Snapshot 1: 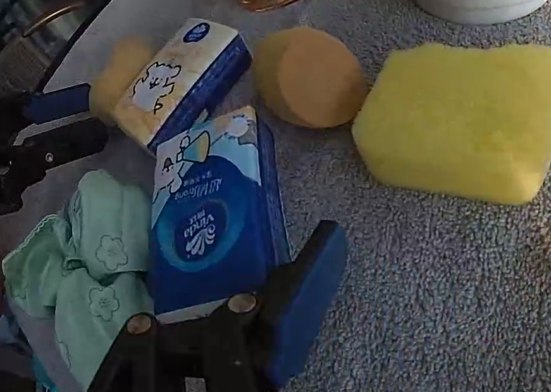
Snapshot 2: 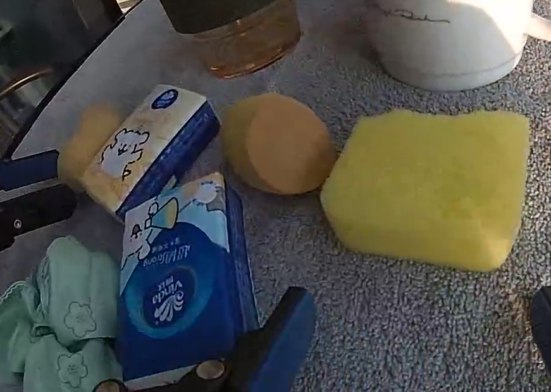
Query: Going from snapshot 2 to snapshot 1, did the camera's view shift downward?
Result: Yes
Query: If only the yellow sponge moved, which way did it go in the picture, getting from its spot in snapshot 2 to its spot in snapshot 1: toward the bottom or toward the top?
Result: Toward the top
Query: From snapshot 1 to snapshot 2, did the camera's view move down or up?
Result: Up
